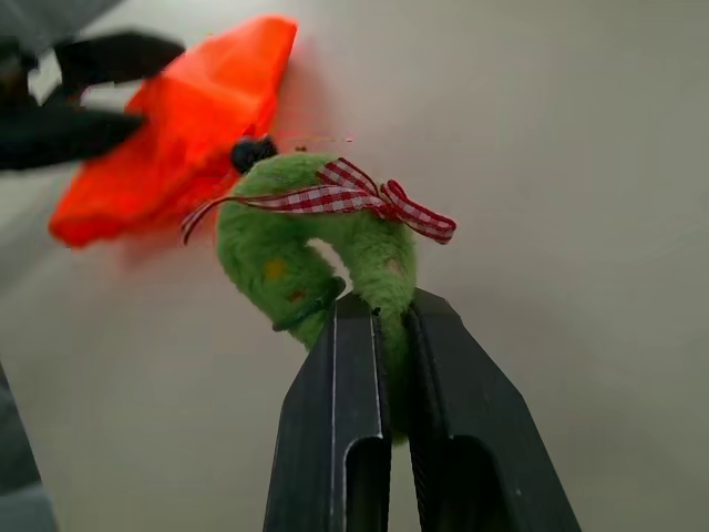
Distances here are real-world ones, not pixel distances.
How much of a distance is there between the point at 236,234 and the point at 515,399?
69 millimetres

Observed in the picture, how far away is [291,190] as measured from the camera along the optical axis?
0.10 meters

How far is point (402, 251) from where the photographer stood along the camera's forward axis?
0.09 meters

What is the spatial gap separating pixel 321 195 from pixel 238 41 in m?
0.26

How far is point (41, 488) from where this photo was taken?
0.18m

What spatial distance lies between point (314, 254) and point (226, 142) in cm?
16.4

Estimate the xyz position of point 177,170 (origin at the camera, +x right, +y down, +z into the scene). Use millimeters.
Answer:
(-94, -53, 240)

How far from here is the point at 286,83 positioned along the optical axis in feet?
1.00

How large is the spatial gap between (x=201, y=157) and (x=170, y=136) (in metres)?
0.03

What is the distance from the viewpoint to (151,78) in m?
0.27

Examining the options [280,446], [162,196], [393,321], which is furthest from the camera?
[162,196]

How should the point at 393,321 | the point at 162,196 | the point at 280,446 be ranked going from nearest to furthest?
the point at 280,446 → the point at 393,321 → the point at 162,196

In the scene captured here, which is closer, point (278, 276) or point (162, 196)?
point (278, 276)

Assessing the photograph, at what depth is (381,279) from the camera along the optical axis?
8.6 centimetres

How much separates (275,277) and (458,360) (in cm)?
5.0

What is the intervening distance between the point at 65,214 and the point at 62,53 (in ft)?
0.32

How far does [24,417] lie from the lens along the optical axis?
8.34 inches

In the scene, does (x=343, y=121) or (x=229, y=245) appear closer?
(x=229, y=245)

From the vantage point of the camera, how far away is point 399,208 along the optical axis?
0.09m

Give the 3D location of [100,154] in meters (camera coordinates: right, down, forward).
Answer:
(-0.138, -0.063, 0.241)

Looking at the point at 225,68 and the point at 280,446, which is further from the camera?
the point at 225,68

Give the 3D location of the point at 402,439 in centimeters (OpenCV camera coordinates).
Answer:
(0.9, 3.0, 7.6)

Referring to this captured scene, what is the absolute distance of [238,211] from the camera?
0.10 m
